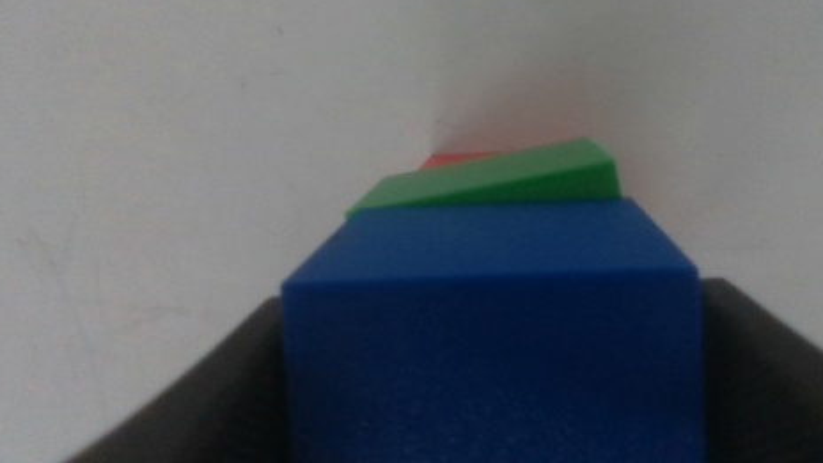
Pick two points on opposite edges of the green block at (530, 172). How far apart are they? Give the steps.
Actual size ≈ 5.5 cm
Edge pixels: (378, 183), (613, 167)
Size in pixels = sqrt((613 - 378)^2 + (183 - 167)^2) = 236 px
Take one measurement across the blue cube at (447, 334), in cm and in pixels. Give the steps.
Actual size ≈ 5.3 cm
Edge pixels: (284, 337), (699, 330)
Size in pixels = sqrt((699 - 284)^2 + (337 - 330)^2) = 415 px
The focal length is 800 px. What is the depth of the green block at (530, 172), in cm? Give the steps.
Depth = focal length * actual size / size in pixels = 800 * 5.5 / 236 = 18.6 cm
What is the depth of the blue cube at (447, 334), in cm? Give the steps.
Depth = focal length * actual size / size in pixels = 800 * 5.3 / 415 = 10.2 cm
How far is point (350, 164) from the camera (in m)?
0.232
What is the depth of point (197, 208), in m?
0.235
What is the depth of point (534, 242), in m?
0.119
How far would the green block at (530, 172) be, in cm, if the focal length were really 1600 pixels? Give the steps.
Depth = focal length * actual size / size in pixels = 1600 * 5.5 / 236 = 37.3 cm
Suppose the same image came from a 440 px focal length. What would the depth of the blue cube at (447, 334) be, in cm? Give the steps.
Depth = focal length * actual size / size in pixels = 440 * 5.3 / 415 = 5.6 cm
